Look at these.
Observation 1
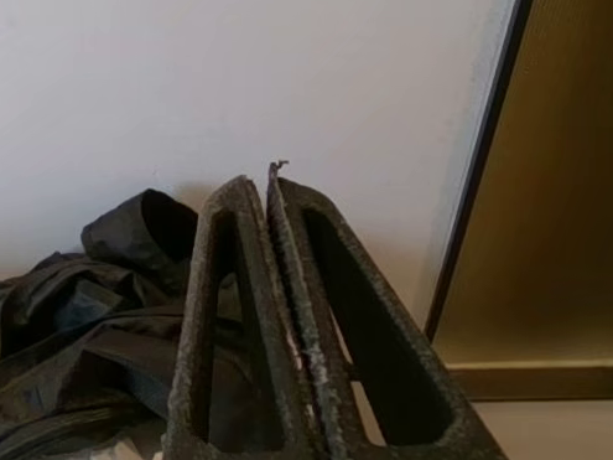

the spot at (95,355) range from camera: 57.2 cm
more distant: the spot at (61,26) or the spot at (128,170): The spot at (128,170)
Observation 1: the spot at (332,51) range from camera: 62.5 cm
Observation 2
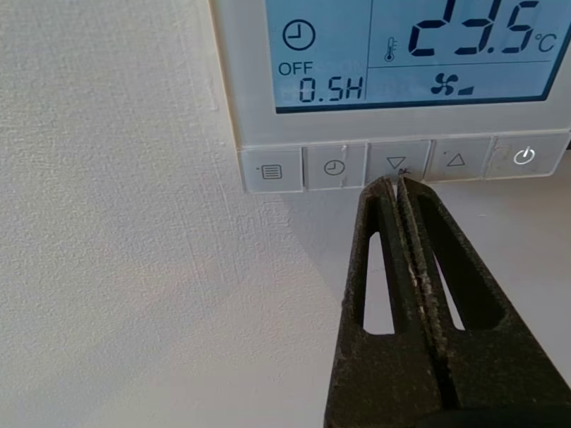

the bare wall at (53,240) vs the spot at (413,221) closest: The spot at (413,221)
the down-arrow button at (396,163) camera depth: 11.1 cm
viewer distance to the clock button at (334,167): 11.1 cm
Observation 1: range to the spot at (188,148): 68.0 cm
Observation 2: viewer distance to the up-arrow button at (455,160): 11.0 cm
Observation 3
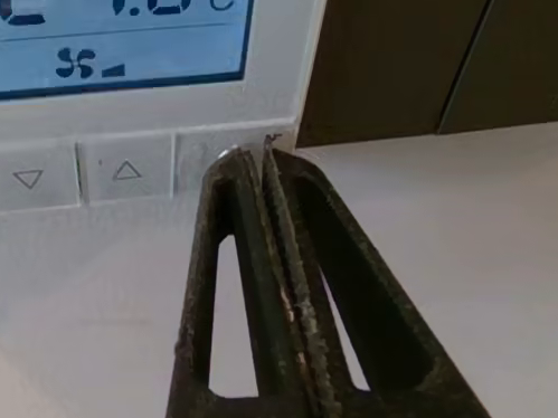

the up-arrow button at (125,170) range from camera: 11.2 cm
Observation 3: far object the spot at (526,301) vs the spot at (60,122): The spot at (526,301)
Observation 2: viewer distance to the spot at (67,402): 22.7 cm
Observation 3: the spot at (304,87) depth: 11.0 cm
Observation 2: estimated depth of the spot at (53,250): 15.5 cm
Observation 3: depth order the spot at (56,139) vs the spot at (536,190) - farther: The spot at (536,190)
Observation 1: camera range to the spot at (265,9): 59.1 cm
